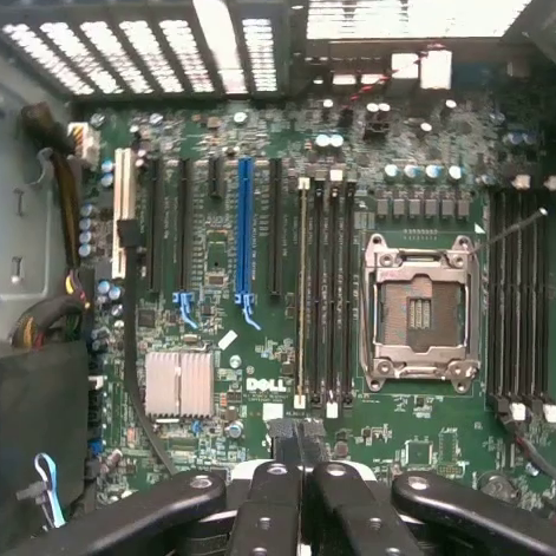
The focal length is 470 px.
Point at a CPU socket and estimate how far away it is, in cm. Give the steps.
Location: (420, 293)
Edges: (418, 379), (421, 249)
Apparent size = √((421 - 418)² + (379 - 249)²) = 130 px
True size ≈ 8.4 cm
Distance from the camera = focal length × true size / apparent size = 470 × 8.4 / 130 = 30.4 cm
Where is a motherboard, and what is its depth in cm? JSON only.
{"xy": [339, 279], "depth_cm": 30.9}
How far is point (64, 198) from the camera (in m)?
0.31
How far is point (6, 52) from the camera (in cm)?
24.8
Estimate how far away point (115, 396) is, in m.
0.32
